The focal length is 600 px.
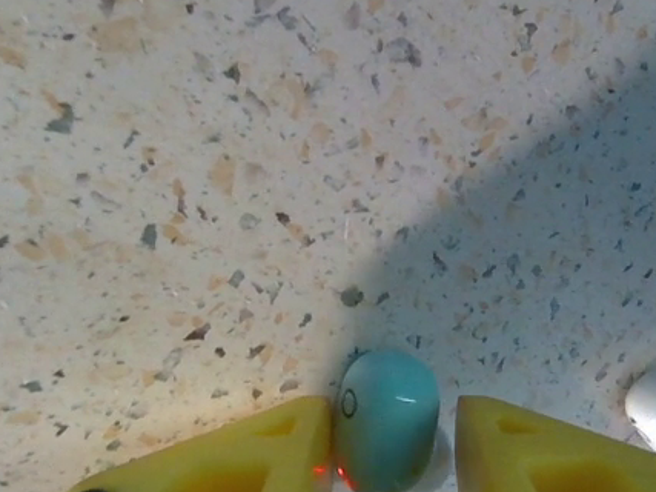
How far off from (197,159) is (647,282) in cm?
9.3

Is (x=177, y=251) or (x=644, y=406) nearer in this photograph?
(x=177, y=251)

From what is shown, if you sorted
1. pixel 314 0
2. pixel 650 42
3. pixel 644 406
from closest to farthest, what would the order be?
pixel 314 0 → pixel 650 42 → pixel 644 406

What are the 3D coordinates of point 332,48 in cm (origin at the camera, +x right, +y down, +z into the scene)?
(0.1, -2.6, 7.9)

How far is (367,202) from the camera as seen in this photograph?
0.088m

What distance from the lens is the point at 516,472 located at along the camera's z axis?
0.219 feet

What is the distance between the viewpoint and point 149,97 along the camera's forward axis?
73 millimetres

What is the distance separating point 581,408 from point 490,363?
0.096ft

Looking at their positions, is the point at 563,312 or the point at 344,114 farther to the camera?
the point at 563,312

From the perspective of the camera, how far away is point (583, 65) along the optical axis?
95mm

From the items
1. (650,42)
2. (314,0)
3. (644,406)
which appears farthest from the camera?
(644,406)

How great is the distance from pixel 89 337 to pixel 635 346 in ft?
0.341

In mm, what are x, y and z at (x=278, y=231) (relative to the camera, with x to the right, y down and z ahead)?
(-7, -2, 84)

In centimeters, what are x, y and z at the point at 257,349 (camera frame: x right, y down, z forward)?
(-1.0, 1.5, 8.9)

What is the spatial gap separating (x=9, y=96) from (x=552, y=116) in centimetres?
7.7

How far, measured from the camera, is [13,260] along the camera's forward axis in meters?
0.073

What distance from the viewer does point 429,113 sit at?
0.087 meters

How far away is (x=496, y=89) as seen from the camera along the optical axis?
9.0 centimetres

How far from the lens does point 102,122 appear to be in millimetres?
72

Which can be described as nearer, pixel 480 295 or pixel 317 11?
pixel 317 11

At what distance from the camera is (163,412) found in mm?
86
